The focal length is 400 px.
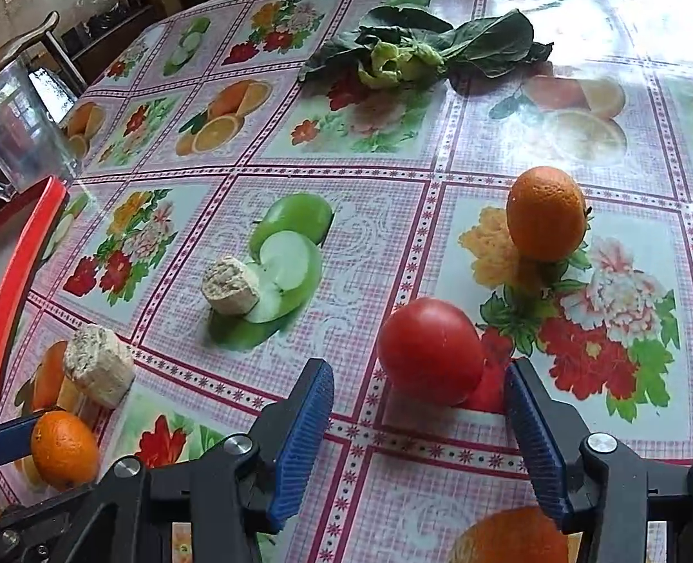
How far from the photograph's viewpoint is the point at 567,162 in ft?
0.539

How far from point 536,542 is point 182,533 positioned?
0.400 ft

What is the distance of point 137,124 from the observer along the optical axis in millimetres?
342

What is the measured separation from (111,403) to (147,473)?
104mm

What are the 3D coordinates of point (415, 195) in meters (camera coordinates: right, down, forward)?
(0.032, -0.040, 0.180)

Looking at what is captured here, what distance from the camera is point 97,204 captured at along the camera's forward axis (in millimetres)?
279

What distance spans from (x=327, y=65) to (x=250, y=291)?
0.184m

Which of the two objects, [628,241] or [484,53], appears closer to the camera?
[628,241]

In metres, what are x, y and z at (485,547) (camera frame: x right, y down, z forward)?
(0.037, 0.080, 0.093)

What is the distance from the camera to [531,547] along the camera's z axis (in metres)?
0.088

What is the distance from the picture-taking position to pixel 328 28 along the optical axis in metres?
0.296

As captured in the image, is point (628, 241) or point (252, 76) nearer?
point (628, 241)

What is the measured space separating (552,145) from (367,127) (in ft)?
0.346

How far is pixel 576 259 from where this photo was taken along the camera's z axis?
0.138 meters

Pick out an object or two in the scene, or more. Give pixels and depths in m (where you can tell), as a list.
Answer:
- red tomato (430, 351): 0.109 m
- clear jug (10, 131)

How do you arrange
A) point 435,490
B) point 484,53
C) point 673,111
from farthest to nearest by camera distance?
point 484,53 → point 673,111 → point 435,490

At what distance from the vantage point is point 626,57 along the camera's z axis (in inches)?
7.27

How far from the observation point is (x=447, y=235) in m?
0.162
